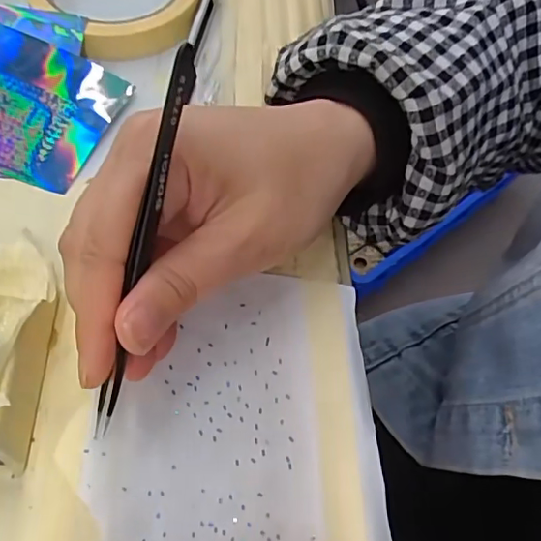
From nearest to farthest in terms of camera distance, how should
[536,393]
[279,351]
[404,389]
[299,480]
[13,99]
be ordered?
[299,480], [279,351], [536,393], [13,99], [404,389]

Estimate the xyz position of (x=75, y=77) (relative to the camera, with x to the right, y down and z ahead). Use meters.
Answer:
(-0.100, -0.096, 0.287)

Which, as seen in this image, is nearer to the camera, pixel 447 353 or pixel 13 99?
pixel 13 99

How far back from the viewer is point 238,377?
0.705 ft

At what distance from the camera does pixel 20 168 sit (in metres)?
0.27

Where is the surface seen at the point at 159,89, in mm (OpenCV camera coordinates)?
(-60, -95, 303)

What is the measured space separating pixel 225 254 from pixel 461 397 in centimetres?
18.1

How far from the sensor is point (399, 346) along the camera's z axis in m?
0.41

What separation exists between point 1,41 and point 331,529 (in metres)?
0.28

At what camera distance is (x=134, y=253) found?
17.3 cm

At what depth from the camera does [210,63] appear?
315mm

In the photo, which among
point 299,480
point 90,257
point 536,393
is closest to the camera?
point 90,257

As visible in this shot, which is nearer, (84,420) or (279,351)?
(84,420)

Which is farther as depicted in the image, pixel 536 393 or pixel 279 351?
pixel 536 393

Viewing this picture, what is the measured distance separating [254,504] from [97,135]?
0.627 feet

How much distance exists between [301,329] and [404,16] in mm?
137

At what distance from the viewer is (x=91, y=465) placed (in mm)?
191

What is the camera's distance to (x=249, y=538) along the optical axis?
0.601 feet

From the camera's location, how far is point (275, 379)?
21.7 cm

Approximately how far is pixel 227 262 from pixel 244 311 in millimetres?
51

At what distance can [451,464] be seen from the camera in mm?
291

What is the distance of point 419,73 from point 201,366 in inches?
5.52

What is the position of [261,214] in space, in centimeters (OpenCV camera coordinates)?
(-0.3, -1.8, 18.8)
